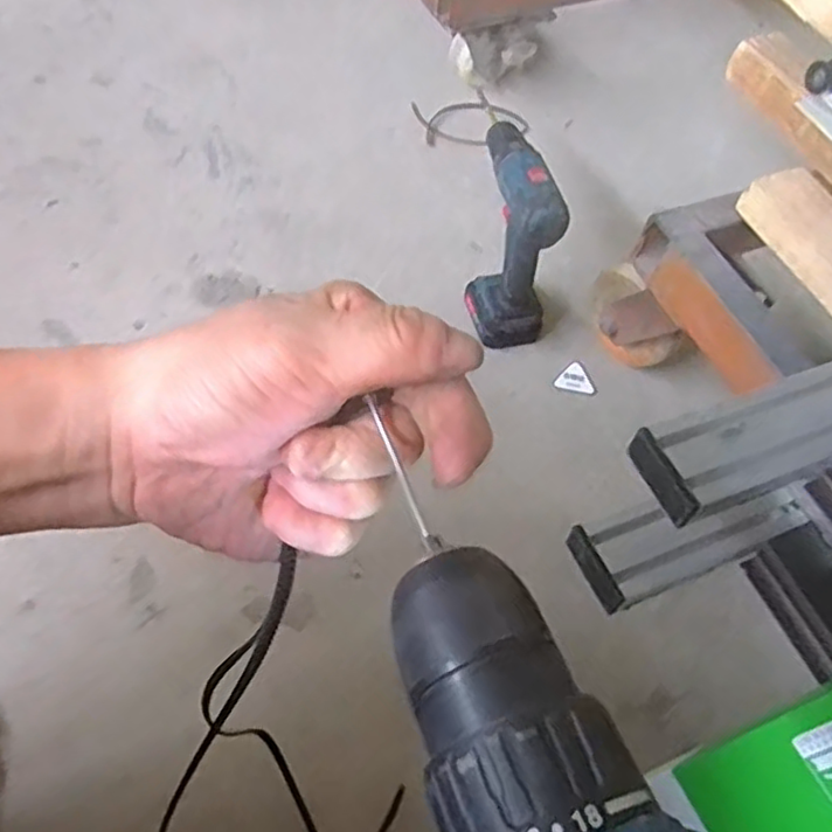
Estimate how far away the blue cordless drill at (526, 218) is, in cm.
82.1
